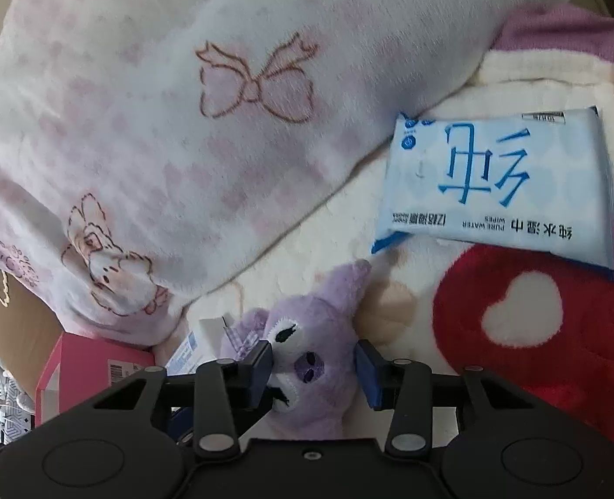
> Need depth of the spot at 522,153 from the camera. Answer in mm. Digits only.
115
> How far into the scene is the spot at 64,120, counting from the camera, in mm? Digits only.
194
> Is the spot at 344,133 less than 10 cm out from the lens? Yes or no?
no
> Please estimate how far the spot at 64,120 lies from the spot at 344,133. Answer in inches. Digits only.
8.7
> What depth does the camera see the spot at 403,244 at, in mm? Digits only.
166
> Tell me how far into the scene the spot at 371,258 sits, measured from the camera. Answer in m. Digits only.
0.177
